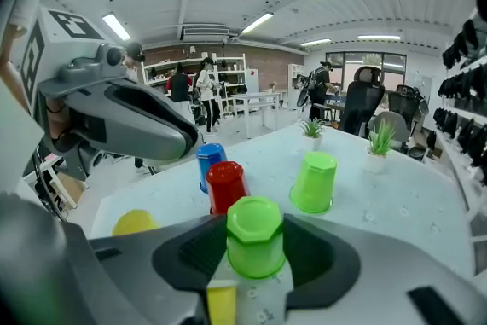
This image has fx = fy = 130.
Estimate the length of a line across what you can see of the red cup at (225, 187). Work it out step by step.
Actual size ≈ 4.5 cm
Edge pixels: (208, 190), (245, 184)
Apparent size = sqrt((245 - 208)^2 + (190 - 184)^2) = 37 px
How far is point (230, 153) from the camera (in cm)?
36.3
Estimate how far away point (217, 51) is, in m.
3.395
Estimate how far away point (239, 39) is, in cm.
338.2
